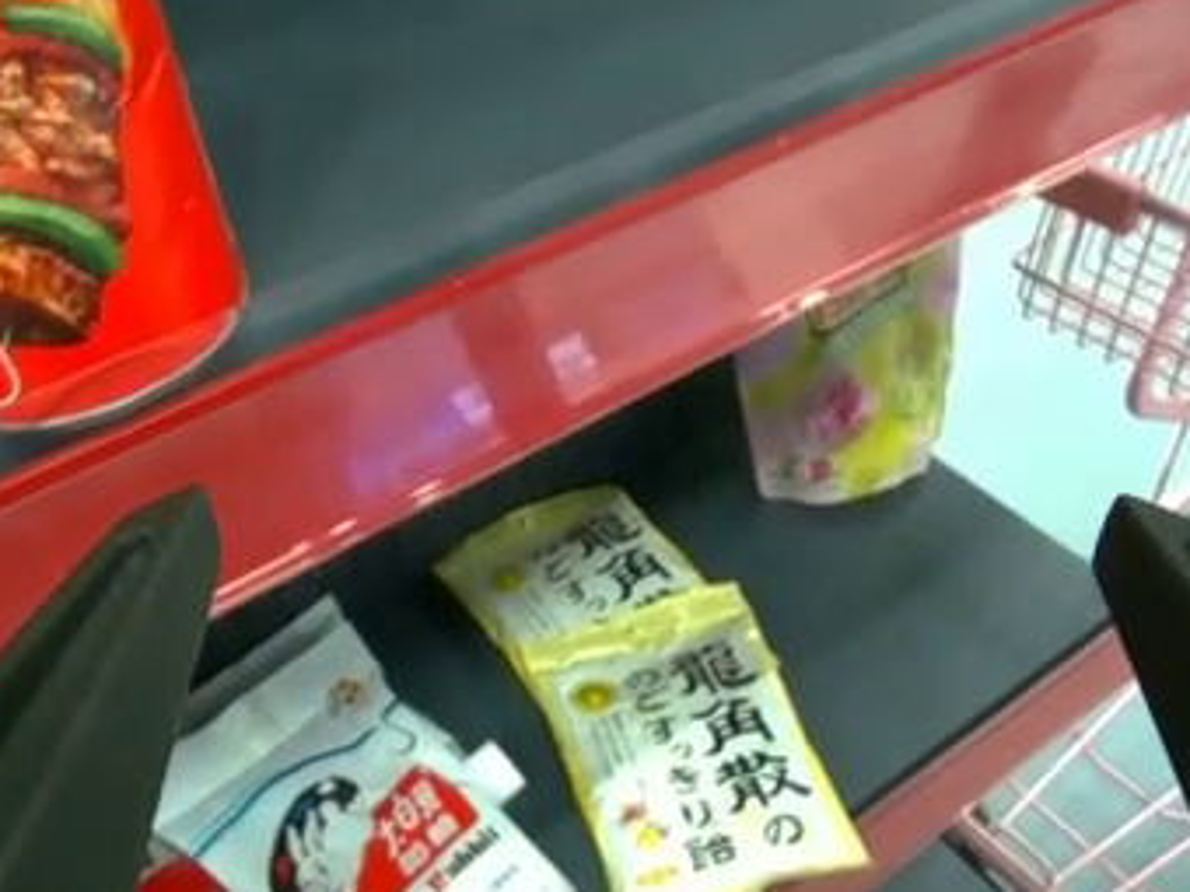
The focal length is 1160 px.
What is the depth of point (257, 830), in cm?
57.5
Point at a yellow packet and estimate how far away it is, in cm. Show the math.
Location: (694, 767)
Edges: (579, 797), (797, 720)
Apparent size = √((797 − 579)² + (797 − 720)²) = 231 px
True size ≈ 12.4 cm
Depth = focal length × true size ÷ apparent size = 1160 × 12.4 ÷ 231 = 62.3 cm
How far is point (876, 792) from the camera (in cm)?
62.2
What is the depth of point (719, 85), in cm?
27.1
